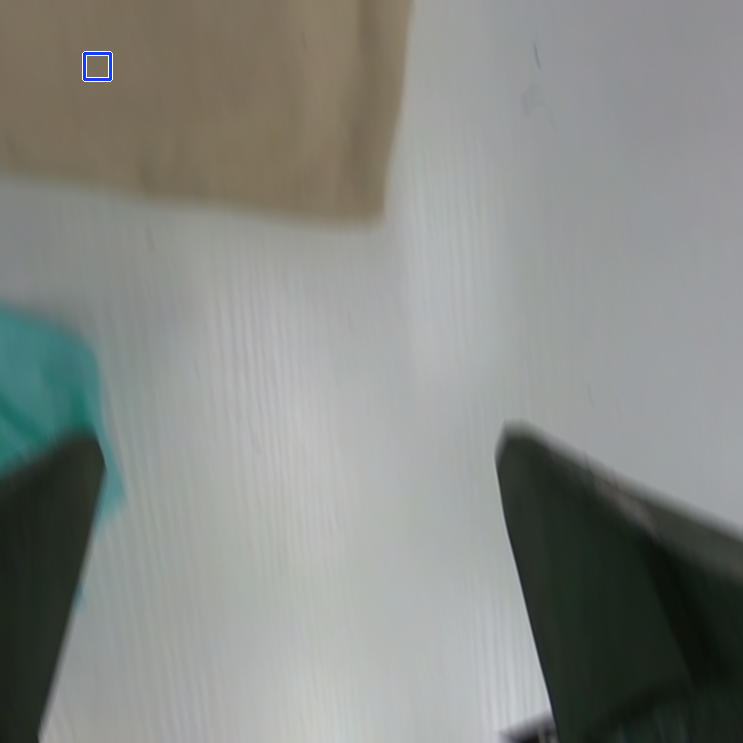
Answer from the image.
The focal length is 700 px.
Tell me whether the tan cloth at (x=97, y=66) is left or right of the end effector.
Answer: Left.
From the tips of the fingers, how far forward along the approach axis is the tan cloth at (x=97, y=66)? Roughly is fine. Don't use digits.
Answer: One hundred nineteen millimetres.
